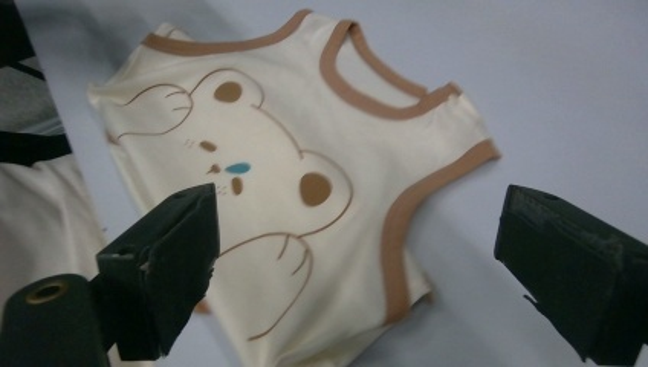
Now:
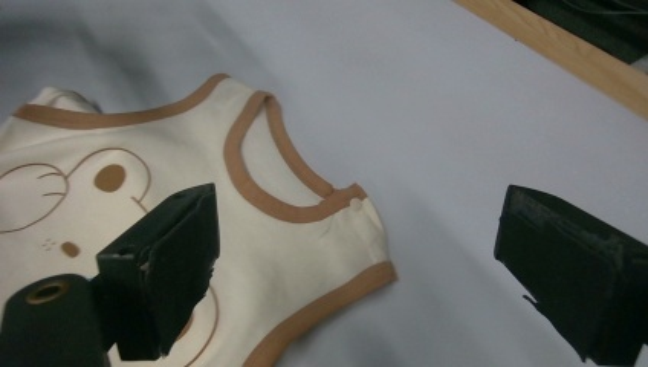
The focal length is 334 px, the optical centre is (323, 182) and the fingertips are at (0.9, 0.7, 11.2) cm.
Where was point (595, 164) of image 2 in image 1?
out of view
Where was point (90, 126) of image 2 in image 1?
[203, 53]
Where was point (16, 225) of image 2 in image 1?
[157, 131]
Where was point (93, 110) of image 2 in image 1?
[204, 40]
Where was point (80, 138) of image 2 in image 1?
[196, 63]
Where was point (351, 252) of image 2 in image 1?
[456, 136]
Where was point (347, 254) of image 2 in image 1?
[453, 138]
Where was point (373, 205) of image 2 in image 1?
[469, 99]
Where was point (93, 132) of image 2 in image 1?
[206, 58]
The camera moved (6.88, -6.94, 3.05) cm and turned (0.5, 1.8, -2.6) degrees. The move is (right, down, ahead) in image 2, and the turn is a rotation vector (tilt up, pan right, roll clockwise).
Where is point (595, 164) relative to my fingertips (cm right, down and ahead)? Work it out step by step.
In image 1: out of view, so can't triangulate
Depth by eye ~ 25.1 cm
Right of the camera ~ 20.7 cm
Down from the camera ~ -1.4 cm
Offset = (right, down, depth) - fingertips = (20.7, -1.4, 25.1) - (0.9, 0.7, 11.2) = (19.8, -2.1, 13.9) cm
Between the fingers? no
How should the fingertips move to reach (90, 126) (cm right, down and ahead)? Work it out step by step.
In image 1: (203, 53)
Lens distortion: small
Corrected for the turn = (203, 53) rotated by (-0.5, -1.8, 2.6) degrees = (197, 49)
Parallax in x = 197 - 90 = 107 px
Pixels from centre = 197 - 323 = -126 px
Depth = (focal length * move right - pixels from centre * move ahead) / parallax = (334 * 6.88 - (-126) * 3.05) / 107 = (2297.92 - (-384.3)) / 107 = 2682.22 / 107 = 25.1 cm
Right of the camera ~ -17.7 cm
Down from the camera ~ -4.3 cm
Offset = (right, down, depth) - fingertips = (-17.7, -4.3, 25.1) - (0.9, 0.7, 11.2) = (-18.6, -5.0, 13.9) cm
Between the fingers? no
